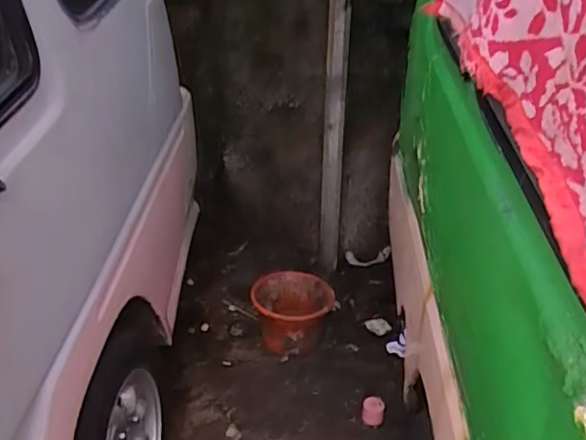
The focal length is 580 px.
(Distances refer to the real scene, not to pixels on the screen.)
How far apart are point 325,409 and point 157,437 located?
0.495 metres

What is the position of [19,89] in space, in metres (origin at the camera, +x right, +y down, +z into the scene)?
(-0.420, -0.201, 0.881)

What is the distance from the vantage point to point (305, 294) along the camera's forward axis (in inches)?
76.47

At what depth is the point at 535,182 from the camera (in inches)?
22.62

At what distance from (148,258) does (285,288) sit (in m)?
0.788

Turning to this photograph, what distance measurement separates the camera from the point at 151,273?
4.092 feet

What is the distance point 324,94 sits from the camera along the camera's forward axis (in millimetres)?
1860

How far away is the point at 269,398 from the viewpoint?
1.722m

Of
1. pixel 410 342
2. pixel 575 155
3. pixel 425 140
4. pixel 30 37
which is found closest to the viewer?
pixel 575 155

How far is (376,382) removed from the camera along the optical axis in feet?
5.650

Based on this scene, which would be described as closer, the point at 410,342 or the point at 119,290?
the point at 119,290

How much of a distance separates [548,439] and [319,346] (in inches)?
53.48

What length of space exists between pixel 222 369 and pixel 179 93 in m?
0.874

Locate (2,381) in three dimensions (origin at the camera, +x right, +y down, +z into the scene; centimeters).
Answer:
(-42.2, 23.4, 83.1)

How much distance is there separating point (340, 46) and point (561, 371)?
142.7cm

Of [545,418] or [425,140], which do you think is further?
[425,140]

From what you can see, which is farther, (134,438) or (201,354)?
(201,354)

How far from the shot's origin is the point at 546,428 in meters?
0.531

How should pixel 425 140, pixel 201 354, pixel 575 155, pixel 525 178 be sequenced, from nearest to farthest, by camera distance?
1. pixel 575 155
2. pixel 525 178
3. pixel 425 140
4. pixel 201 354

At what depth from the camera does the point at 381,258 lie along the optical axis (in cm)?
220.5

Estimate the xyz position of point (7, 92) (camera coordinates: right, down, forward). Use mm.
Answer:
(-448, -200, 898)

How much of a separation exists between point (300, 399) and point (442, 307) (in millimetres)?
919

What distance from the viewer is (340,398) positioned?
169.0cm
